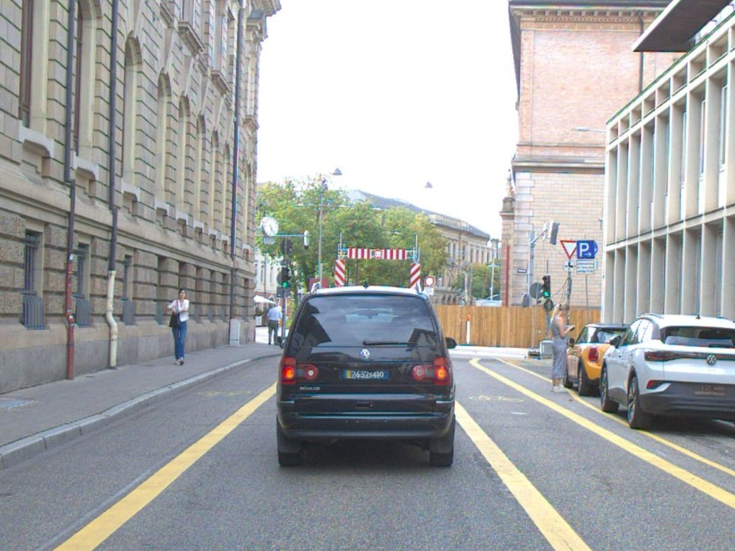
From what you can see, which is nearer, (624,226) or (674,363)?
(674,363)

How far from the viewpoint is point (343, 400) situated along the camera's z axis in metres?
10.5

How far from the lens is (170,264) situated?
3266 centimetres

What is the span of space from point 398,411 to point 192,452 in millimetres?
2992

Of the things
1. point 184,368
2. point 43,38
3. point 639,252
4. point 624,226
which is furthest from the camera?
point 624,226

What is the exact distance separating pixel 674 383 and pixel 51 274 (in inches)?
437

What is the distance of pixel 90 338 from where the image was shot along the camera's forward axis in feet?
76.1

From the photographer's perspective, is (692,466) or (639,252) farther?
(639,252)

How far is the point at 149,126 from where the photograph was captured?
29697 mm

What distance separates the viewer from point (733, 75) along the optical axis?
94.2 ft

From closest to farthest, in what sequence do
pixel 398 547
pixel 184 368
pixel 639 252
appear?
pixel 398 547, pixel 184 368, pixel 639 252

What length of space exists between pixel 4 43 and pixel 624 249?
28639 mm

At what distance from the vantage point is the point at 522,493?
32.0ft

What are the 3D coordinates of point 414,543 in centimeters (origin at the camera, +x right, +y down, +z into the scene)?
(31, 167, 748)

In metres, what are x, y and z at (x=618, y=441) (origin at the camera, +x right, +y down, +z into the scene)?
(3.14, 1.98, 14.25)

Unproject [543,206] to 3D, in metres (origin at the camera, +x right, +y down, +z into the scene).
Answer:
(9.78, -3.65, 63.91)

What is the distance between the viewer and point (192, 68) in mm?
35206

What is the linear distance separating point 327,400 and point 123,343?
16.8m

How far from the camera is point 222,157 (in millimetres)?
43448

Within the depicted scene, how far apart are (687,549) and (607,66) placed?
193ft

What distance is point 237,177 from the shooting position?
154 feet

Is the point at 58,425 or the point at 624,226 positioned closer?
the point at 58,425

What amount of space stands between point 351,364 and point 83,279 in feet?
47.8
